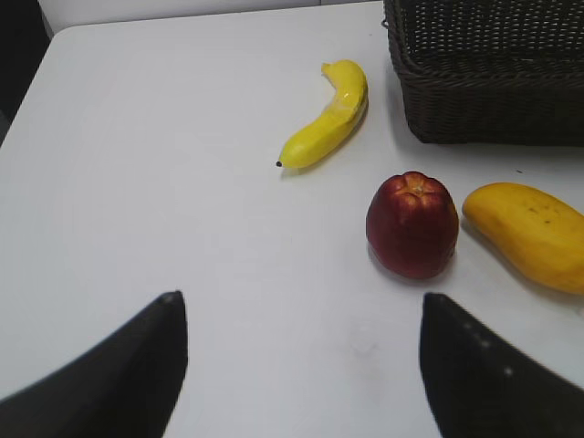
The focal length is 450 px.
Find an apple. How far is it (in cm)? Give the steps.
Location: (412, 224)
Edges: (393, 272), (433, 178)
Span in pixels = sqrt((433 - 393)^2 + (272 - 178)^2) = 102 px
True span: about 7.8 cm
Distance from the camera = focal length * true span / span in pixels = 450 * 7.8 / 102 = 34.4 cm
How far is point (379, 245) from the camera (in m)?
0.35
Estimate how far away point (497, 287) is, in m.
0.35
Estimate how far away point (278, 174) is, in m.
0.44
